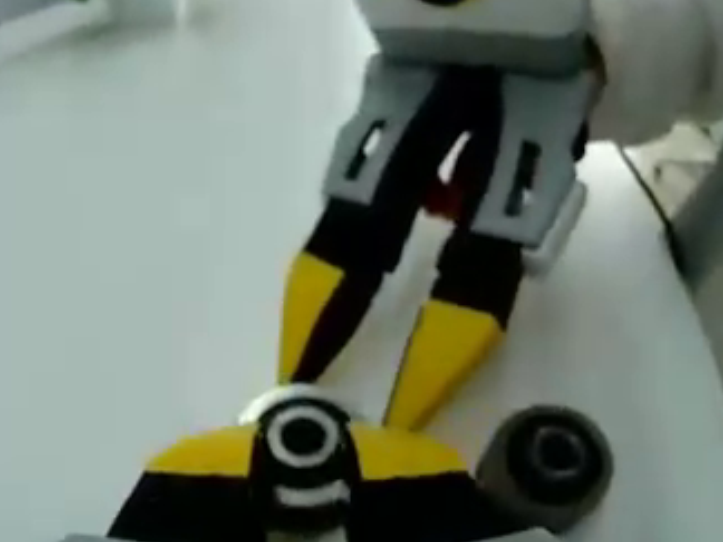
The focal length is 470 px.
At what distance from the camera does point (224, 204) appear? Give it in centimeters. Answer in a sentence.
The distance between the lens and point (224, 204) is 24.4 centimeters.
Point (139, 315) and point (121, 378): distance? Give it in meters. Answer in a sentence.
The direct distance between point (139, 315) and point (121, 378) works out to 0.033 meters.
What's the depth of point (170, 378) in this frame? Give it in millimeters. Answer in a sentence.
From where the picture was taken, point (170, 378) is about 158 millimeters away.
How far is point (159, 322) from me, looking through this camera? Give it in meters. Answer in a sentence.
Point (159, 322) has a depth from the camera of 0.178 meters.
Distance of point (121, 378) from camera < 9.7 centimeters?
no
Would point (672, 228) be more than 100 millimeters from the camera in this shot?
yes
